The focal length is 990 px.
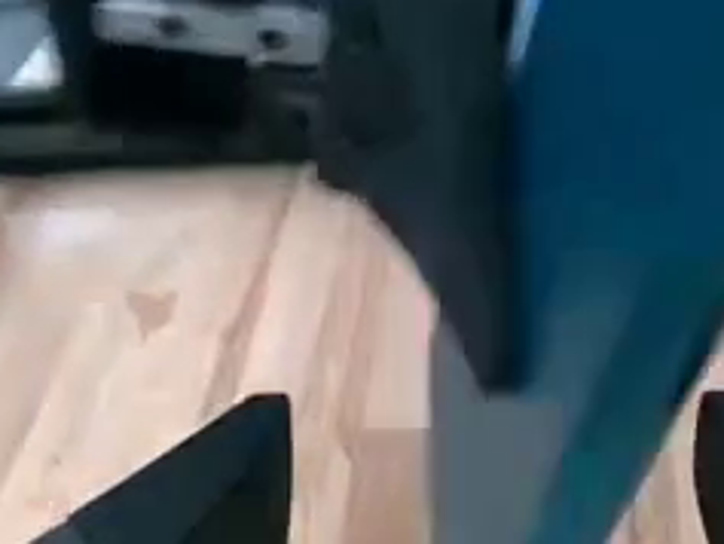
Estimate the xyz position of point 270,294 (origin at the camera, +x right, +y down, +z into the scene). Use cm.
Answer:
(-4.3, 1.1, 48.1)

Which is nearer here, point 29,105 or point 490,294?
point 490,294

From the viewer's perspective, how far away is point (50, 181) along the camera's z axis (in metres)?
0.59

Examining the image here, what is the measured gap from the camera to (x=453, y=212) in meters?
0.17

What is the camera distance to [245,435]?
9.1cm

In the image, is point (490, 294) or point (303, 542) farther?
point (303, 542)

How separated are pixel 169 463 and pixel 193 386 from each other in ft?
1.19

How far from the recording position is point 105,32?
0.21 metres

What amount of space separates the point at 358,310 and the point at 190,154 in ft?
0.54

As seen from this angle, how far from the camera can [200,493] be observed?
0.08 metres

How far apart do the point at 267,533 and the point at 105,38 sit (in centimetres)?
14.4

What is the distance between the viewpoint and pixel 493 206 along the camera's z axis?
0.17m

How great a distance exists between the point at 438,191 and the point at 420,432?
0.785 feet

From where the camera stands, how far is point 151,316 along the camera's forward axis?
0.48m

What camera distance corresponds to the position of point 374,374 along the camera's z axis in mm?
430

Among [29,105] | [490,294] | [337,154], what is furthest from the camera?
[29,105]

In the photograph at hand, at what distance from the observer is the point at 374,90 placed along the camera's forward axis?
0.19 metres

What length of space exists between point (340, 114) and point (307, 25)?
21 mm

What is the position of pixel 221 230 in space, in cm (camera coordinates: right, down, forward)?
(-7.3, -2.2, 52.7)

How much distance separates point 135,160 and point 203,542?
0.53 metres

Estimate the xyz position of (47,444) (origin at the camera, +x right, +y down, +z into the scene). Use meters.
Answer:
(-0.133, 0.073, 0.428)

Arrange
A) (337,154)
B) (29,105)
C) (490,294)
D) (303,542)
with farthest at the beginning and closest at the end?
(29,105) > (303,542) > (337,154) > (490,294)
